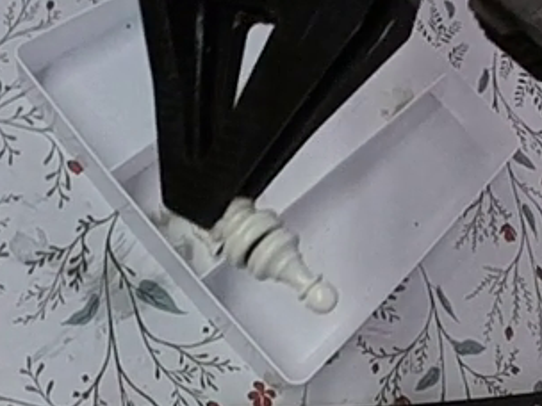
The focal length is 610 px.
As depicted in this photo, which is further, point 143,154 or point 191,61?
point 143,154

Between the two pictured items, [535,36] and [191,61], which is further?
[191,61]

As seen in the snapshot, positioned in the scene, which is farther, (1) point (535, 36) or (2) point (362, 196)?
(2) point (362, 196)

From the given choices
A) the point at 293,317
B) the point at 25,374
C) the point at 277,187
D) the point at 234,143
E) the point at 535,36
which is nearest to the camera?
the point at 535,36

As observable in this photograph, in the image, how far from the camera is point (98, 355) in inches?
12.87

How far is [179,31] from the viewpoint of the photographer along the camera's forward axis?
15.4 centimetres

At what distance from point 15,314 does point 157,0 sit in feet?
0.78

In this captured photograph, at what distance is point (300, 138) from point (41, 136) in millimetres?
256

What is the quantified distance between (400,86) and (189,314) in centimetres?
24.2

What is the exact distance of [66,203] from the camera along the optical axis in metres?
0.35

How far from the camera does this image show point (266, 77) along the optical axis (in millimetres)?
141

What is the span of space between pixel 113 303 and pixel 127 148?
0.10 m

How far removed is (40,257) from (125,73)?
14.0 centimetres

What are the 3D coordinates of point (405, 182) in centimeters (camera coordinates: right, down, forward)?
(9.7, -1.4, 43.2)

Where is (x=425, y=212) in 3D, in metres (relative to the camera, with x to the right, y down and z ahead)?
(0.111, 0.007, 0.427)

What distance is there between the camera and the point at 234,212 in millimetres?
159

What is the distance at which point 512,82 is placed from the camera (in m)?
0.52

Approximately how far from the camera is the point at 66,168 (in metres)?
0.36

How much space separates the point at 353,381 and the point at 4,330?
0.691ft

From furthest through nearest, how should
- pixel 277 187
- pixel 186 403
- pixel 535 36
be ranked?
pixel 277 187, pixel 186 403, pixel 535 36

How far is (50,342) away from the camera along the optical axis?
1.054ft

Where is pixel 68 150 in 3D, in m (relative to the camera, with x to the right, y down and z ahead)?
(-0.126, -0.032, 0.364)

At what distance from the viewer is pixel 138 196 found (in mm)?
367
